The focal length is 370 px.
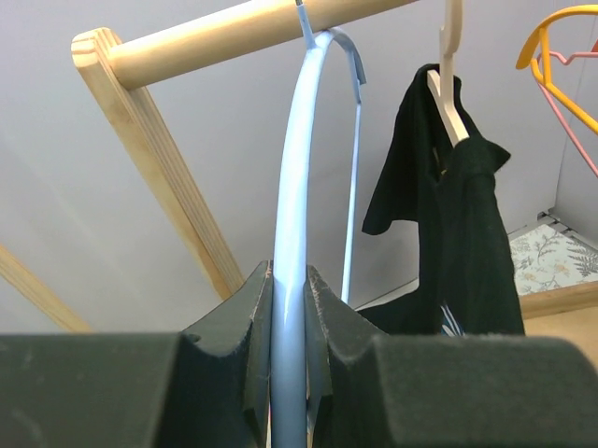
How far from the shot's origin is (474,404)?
3.0cm

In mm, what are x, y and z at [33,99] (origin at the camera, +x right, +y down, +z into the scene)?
(-284, -141, 398)

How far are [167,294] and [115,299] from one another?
0.077 metres

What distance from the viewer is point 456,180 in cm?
22.8

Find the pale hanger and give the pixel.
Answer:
(450, 65)

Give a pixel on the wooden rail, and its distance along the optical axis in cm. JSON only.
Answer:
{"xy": [234, 28], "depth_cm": 21.9}

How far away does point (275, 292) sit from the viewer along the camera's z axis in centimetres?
11.9

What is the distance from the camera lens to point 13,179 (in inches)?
16.97

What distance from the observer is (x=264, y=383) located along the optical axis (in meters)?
0.091

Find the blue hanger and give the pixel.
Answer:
(295,140)

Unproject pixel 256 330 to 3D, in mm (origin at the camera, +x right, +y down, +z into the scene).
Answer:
(-8, 24, 84)

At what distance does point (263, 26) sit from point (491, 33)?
47.3cm

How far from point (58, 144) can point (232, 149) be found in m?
0.207

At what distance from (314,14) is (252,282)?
0.577 ft

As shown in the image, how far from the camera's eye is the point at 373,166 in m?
0.587

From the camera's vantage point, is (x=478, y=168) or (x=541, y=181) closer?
(x=478, y=168)

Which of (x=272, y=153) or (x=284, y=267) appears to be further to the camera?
(x=272, y=153)

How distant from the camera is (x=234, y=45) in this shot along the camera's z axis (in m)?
0.226

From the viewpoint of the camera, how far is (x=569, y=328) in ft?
1.886

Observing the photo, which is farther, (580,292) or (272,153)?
(580,292)
